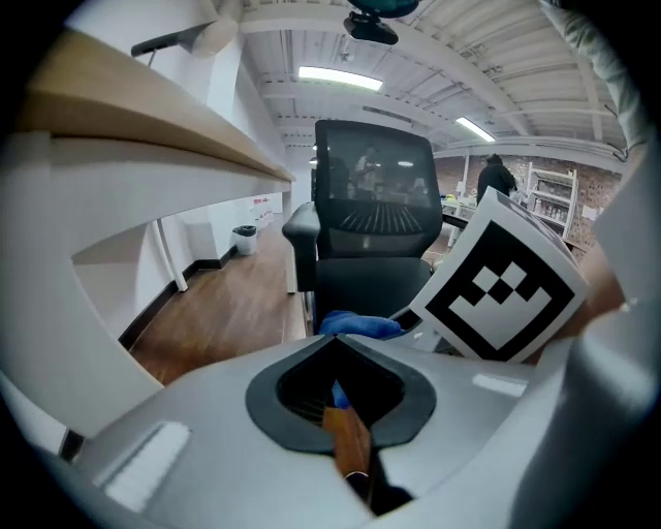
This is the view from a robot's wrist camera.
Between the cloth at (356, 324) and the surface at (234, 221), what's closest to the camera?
The cloth at (356, 324).
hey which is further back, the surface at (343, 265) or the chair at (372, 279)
The surface at (343, 265).
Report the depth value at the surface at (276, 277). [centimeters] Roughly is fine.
Approx. 132 centimeters.
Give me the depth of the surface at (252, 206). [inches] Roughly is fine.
Approx. 85 inches.
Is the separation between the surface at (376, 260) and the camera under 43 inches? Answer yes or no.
Yes.
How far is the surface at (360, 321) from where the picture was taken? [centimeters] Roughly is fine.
Approx. 17 centimeters.
